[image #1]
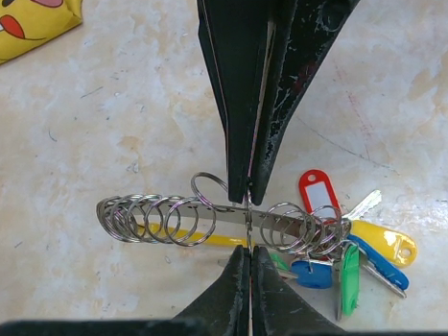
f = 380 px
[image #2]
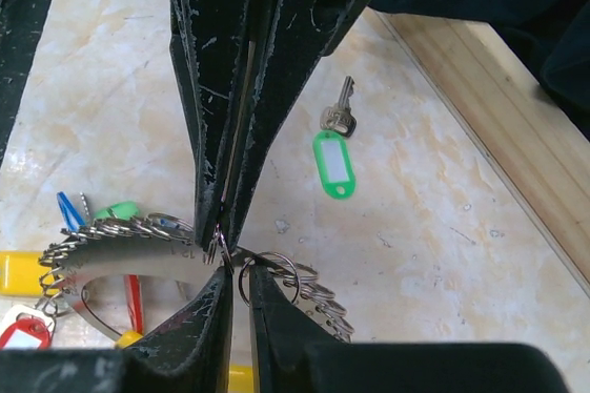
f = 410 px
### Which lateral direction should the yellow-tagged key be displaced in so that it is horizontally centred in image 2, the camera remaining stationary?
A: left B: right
B

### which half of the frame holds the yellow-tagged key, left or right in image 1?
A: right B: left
A

